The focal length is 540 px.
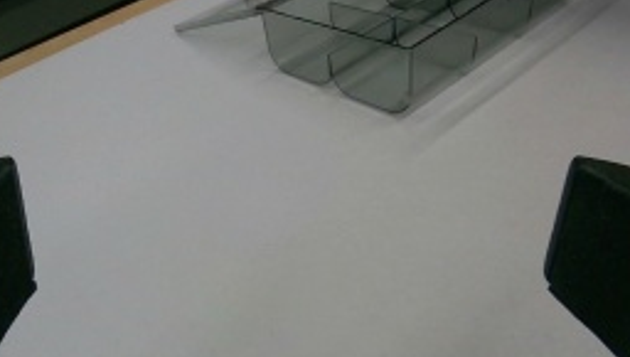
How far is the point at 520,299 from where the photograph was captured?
213 mm

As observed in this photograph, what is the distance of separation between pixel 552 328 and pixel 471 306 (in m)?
0.028

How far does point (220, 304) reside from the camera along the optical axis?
0.225 m

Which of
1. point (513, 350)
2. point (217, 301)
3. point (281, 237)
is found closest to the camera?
point (513, 350)

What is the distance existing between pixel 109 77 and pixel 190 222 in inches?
8.16

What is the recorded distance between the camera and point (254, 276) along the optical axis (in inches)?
9.25

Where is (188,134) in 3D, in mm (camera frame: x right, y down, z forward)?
(-82, -28, 337)

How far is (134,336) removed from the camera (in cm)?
21.6

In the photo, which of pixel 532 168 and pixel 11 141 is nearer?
pixel 532 168

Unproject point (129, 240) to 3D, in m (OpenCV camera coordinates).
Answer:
(-0.095, 0.031, 0.263)

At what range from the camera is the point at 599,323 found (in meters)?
0.088

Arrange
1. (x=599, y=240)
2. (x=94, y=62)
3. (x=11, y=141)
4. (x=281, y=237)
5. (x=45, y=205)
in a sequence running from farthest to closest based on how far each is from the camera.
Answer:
(x=94, y=62) > (x=11, y=141) > (x=45, y=205) > (x=281, y=237) > (x=599, y=240)

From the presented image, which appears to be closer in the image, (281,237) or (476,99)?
(281,237)

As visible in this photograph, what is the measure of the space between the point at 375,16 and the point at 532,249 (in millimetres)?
214

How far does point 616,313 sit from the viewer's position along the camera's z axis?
85 mm

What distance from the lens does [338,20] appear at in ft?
1.327

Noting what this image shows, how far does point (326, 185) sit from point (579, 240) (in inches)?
7.61

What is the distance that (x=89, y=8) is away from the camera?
1745 mm

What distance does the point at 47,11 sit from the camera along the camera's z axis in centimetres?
165.9

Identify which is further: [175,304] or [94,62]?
[94,62]

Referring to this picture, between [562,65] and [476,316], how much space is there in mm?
203

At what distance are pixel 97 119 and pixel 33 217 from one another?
103mm

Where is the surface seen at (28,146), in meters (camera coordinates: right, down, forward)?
(-0.198, -0.022, 0.348)
